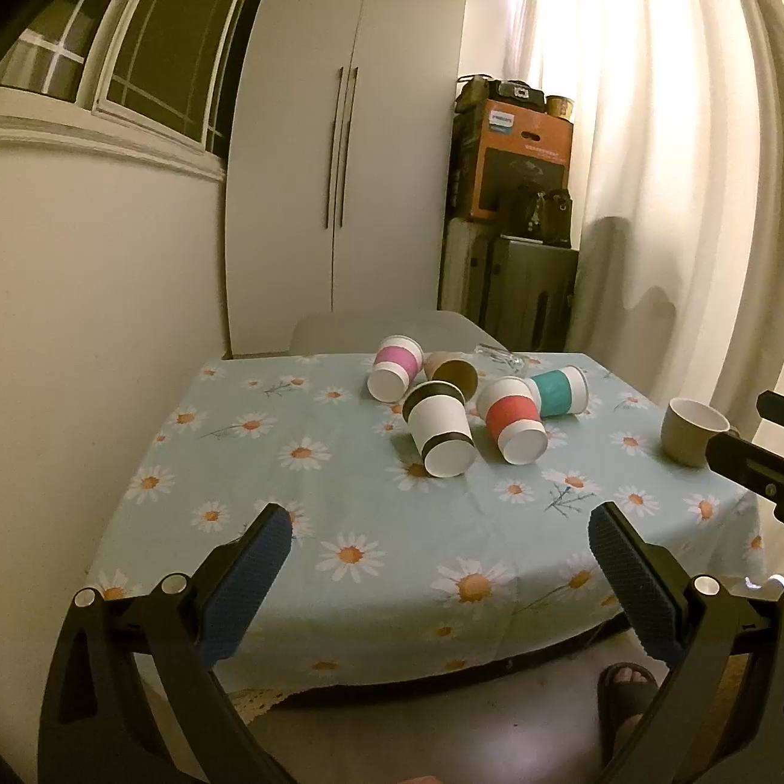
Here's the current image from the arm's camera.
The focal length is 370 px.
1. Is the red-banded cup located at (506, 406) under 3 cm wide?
No.
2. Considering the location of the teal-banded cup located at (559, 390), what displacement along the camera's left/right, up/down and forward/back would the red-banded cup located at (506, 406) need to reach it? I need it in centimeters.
Right: 8.7 cm, up: 2.2 cm, forward: 7.1 cm.
